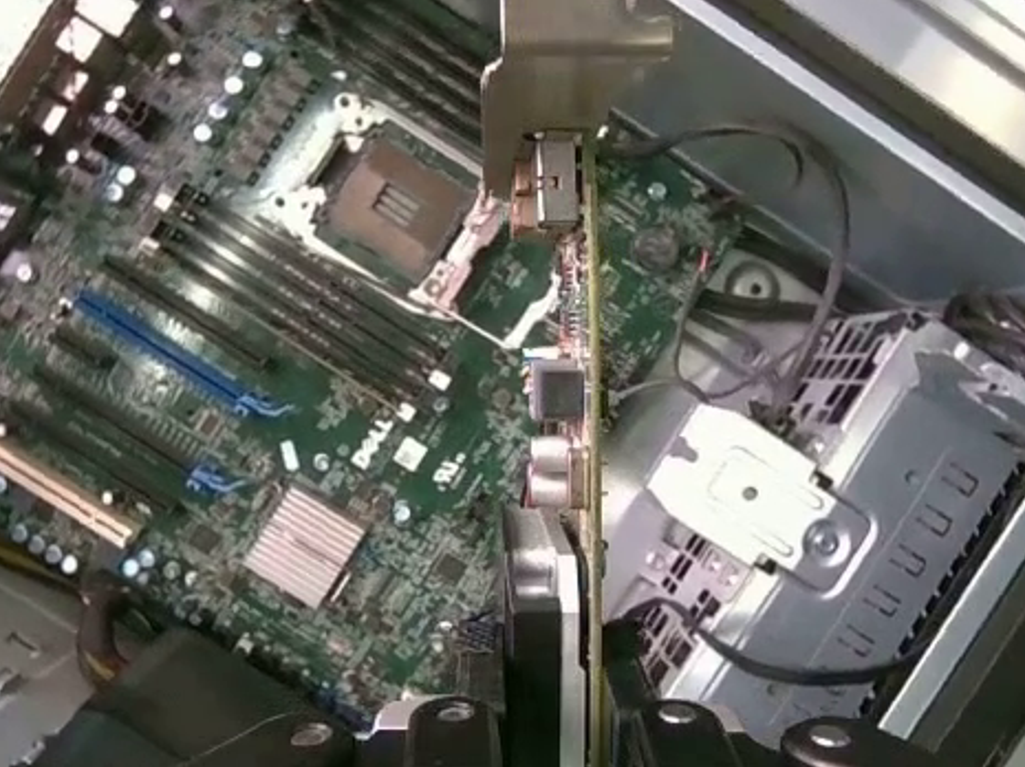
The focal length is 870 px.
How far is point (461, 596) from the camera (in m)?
0.416
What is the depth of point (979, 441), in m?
0.341
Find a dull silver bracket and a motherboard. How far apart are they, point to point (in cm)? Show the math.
Dull silver bracket: pixel (578, 42), depth: about 11.9 cm
Motherboard: pixel (241, 393), depth: about 40.4 cm
Offset across the image: about 14.0 cm
Depth offset = 40.4 - 11.9 = 28.5 cm
Total distance = sqrt(offset across the image^2 + depth offset^2) = sqrt(14.0^2 + 28.5^2) = 31.8 cm
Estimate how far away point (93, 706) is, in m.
0.300
